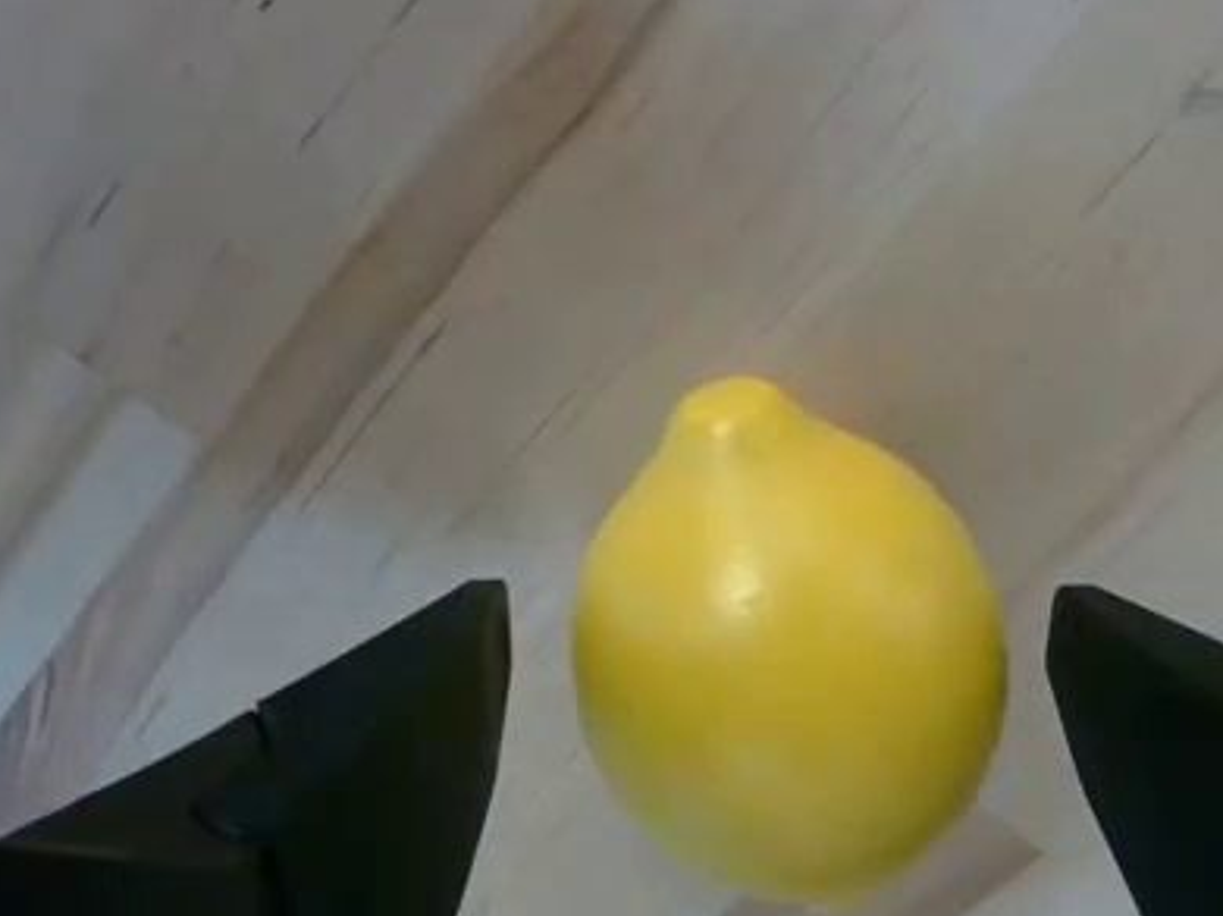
width of the lemon in scene: 44 millimeters.
